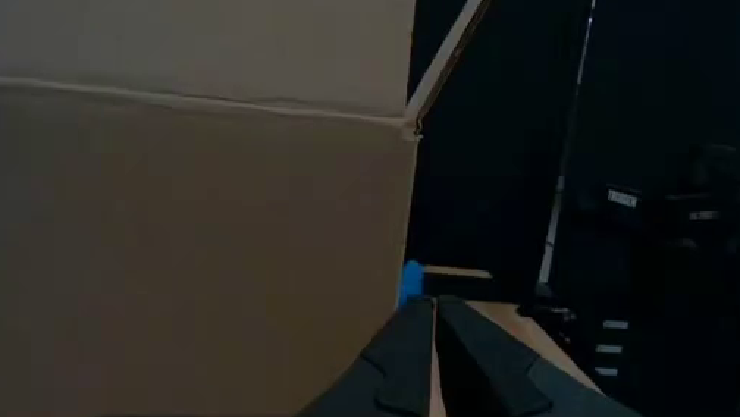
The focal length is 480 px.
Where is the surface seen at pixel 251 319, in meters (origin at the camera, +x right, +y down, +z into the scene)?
(-0.051, 0.048, 0.206)

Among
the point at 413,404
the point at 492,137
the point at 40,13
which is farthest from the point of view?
the point at 492,137

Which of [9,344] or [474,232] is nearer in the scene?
[9,344]

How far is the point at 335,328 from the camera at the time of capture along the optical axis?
0.20m

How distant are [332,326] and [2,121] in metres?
0.15

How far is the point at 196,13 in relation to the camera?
19.2 cm

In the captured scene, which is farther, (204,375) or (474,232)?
(474,232)

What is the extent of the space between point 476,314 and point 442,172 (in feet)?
3.17

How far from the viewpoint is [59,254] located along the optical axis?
203 millimetres

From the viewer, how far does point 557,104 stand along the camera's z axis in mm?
1053

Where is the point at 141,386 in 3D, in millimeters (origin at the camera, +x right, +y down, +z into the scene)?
(-103, 81, 214)

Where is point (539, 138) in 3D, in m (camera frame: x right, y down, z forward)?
(0.378, -0.154, 1.053)

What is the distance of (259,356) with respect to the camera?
0.689 ft

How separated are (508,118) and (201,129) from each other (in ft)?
3.10

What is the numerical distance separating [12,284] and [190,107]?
112 mm

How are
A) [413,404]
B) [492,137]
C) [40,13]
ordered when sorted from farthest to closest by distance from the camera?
[492,137]
[40,13]
[413,404]

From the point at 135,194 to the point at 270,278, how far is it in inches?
2.53

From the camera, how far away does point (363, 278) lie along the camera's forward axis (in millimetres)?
199

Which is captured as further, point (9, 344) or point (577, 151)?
point (577, 151)

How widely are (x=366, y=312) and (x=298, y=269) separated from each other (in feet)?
0.11

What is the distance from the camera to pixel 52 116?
0.19 metres

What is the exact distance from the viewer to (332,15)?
0.625 feet

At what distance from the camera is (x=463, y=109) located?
1034 millimetres
